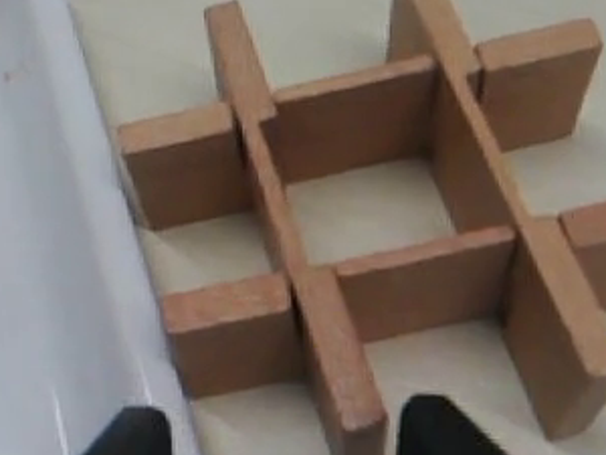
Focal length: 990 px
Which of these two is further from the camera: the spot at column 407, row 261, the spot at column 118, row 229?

The spot at column 118, row 229.

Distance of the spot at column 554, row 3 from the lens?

Approx. 191 millimetres.

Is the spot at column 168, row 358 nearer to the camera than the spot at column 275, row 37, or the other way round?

The spot at column 168, row 358.

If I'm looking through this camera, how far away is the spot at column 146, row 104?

Approx. 185 millimetres.

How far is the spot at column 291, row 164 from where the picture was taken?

Approx. 168 millimetres.

